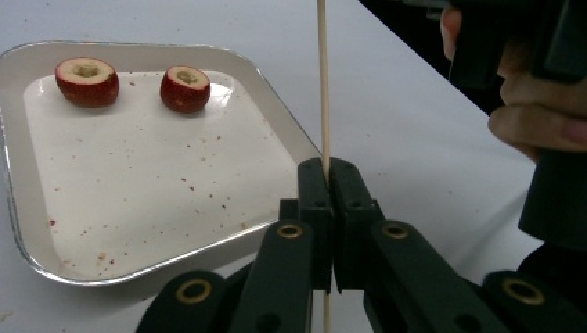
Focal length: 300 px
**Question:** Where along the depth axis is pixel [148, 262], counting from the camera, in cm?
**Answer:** 13.2

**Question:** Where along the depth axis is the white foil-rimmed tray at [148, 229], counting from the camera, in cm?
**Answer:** 14.1

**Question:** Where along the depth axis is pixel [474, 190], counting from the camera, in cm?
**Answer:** 27.4

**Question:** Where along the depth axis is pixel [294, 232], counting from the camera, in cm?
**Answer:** 7.0

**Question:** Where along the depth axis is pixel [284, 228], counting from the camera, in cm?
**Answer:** 7.1

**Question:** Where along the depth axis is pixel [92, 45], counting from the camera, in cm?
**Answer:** 18.2

